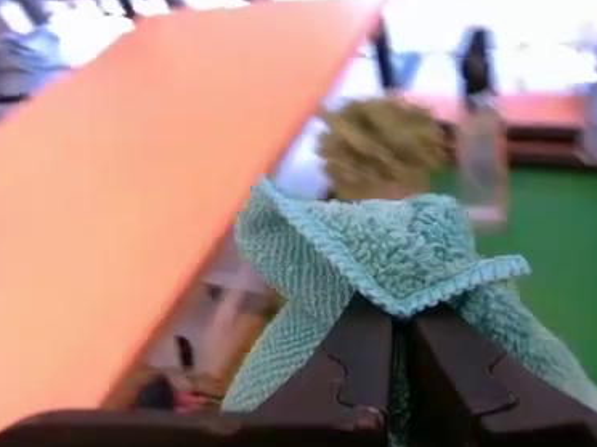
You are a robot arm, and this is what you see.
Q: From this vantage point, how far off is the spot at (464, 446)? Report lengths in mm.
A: 59 mm
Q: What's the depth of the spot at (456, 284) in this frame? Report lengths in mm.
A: 94 mm
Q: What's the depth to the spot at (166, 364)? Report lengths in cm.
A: 58.6 cm
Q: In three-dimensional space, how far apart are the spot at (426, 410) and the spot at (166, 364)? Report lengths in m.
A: 0.551 m
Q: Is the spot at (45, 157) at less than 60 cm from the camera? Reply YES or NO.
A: NO
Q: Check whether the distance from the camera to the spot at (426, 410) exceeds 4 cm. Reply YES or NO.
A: YES
